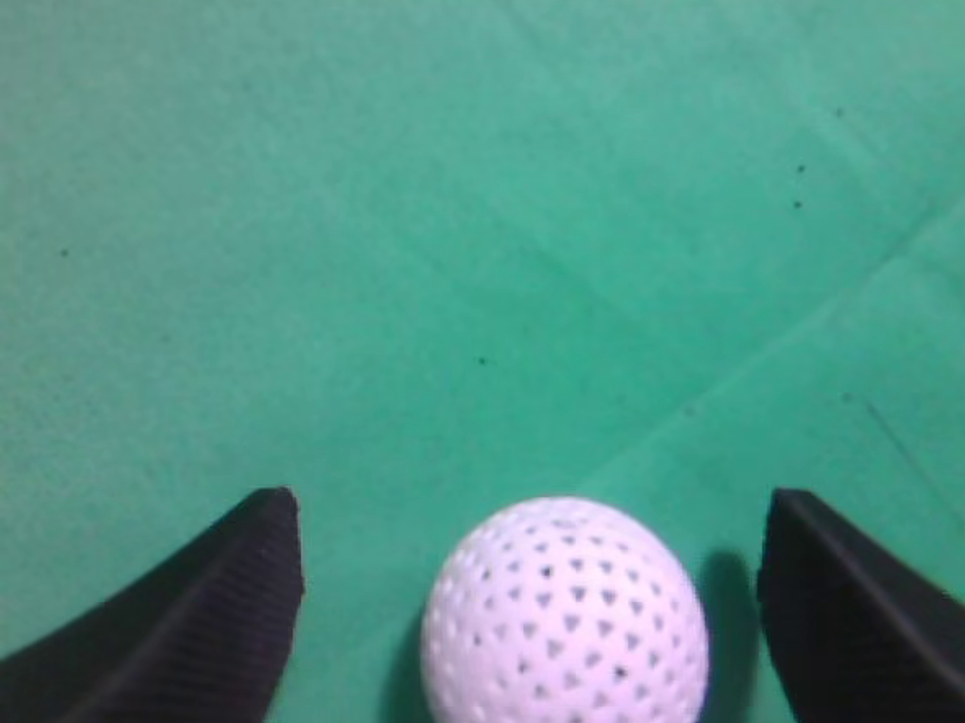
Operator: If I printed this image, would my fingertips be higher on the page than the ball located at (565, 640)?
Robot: yes
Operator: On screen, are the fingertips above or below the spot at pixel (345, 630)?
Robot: above
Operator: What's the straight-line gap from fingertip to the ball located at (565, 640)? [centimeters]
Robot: 2.4 cm
